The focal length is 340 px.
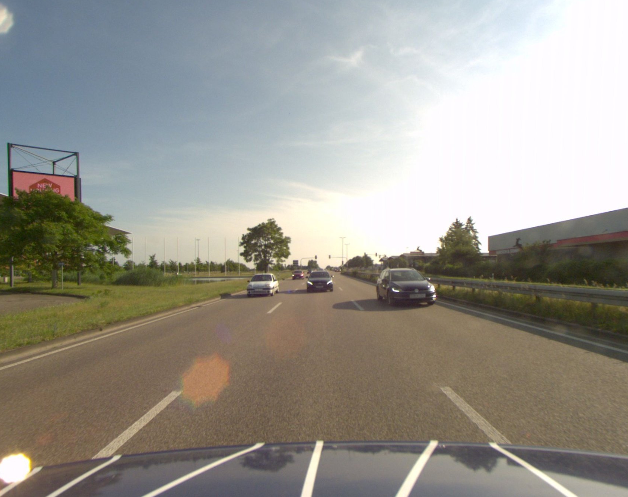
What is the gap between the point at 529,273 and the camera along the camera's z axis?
1810 inches

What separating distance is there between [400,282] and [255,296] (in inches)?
397

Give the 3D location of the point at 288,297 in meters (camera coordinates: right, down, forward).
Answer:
(-1.54, 2.98, 20.20)

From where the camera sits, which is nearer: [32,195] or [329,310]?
[329,310]

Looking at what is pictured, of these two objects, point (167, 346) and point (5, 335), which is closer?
point (167, 346)

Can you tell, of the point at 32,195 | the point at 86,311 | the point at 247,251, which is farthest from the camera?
the point at 247,251

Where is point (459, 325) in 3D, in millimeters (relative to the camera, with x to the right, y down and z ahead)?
(3970, 2099, 8997)

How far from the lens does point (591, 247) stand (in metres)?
47.7

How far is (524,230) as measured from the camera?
210 feet

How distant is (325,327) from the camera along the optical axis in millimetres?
9364

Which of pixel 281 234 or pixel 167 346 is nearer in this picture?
pixel 167 346

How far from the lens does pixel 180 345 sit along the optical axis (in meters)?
7.85

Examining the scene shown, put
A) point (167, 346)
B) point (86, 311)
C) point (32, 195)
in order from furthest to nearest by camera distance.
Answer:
point (32, 195)
point (86, 311)
point (167, 346)

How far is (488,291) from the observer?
11.6 meters

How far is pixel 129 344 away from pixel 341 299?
11.2m

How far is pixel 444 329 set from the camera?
8.68 m

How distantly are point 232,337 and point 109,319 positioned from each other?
266 inches

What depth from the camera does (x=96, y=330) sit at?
9245mm

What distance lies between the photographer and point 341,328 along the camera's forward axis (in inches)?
360

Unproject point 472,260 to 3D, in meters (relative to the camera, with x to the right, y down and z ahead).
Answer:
(31.96, 2.45, 67.34)

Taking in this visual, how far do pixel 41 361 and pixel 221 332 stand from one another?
388 centimetres

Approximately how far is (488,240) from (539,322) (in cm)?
7729

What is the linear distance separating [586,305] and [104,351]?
1088cm
